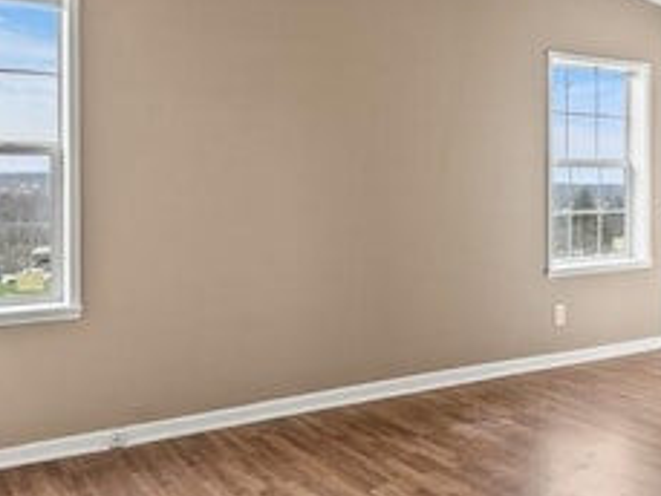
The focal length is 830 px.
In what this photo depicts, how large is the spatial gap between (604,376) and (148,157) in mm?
2816

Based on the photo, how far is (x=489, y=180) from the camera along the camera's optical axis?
4699 millimetres

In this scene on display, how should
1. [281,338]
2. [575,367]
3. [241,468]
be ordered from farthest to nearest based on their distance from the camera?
[575,367]
[281,338]
[241,468]

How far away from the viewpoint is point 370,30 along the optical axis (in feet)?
14.1

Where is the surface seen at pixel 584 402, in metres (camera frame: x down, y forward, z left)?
(0.79, 4.24, -1.33)

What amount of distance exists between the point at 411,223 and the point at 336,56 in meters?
0.97

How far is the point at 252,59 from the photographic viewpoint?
3.97m

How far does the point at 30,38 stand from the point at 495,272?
106 inches

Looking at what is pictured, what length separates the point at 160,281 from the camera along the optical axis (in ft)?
12.7

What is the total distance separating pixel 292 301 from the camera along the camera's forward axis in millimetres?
4164

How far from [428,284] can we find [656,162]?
1.98 meters

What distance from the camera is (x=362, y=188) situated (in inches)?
170

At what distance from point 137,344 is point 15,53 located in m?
1.33

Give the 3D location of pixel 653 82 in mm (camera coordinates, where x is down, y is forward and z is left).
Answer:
(-1120, 5310, -2186)

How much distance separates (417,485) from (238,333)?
1.24 metres

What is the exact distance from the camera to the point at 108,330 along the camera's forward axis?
3764mm

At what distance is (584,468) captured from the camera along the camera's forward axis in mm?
3303

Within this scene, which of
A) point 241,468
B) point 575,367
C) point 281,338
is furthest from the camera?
point 575,367

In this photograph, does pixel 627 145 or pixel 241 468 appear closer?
pixel 241 468

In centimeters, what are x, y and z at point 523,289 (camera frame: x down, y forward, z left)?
(24, 486, -116)

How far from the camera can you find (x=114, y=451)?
375 centimetres

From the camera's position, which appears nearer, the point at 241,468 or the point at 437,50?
the point at 241,468

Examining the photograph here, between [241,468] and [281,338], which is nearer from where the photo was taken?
[241,468]
